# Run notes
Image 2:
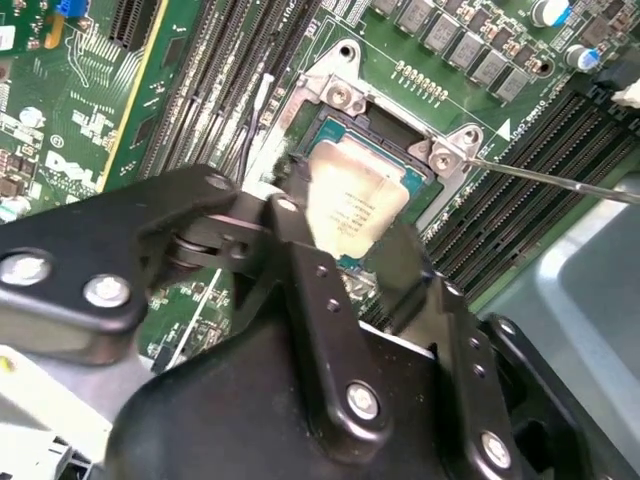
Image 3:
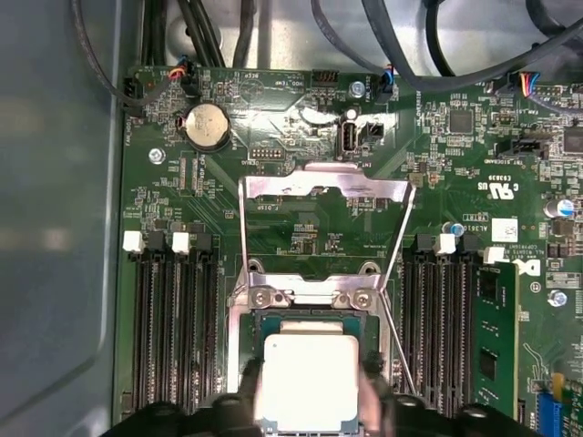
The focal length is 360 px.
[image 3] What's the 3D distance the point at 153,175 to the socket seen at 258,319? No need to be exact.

8 cm

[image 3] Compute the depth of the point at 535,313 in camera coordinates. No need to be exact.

18 cm

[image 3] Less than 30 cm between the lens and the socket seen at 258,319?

Yes

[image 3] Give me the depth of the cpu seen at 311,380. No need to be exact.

16 cm

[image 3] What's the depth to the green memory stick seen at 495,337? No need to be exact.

15 cm

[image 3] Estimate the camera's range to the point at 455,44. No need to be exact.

19 cm

